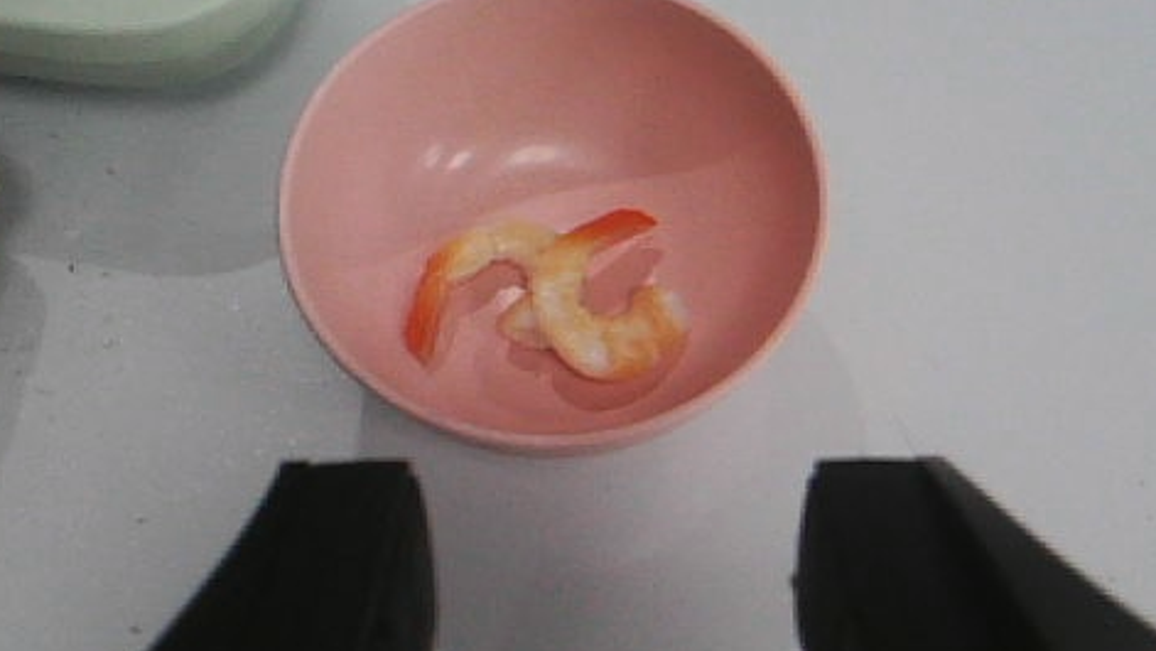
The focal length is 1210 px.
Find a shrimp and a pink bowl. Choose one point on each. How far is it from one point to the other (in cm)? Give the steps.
Shrimp: at (514, 241), depth ~ 33.7 cm
Pink bowl: at (553, 99), depth ~ 34.2 cm
Offset across the image ~ 4.2 cm
Depth offset = 34.2 - 33.7 = 0.5 cm
Distance = sqrt(offset across the image**2 + depth offset**2) = sqrt(4.2**2 + 0.5**2) = 4.2 cm
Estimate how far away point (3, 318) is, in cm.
34.4
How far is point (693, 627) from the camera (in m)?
0.30
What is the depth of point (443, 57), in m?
0.33
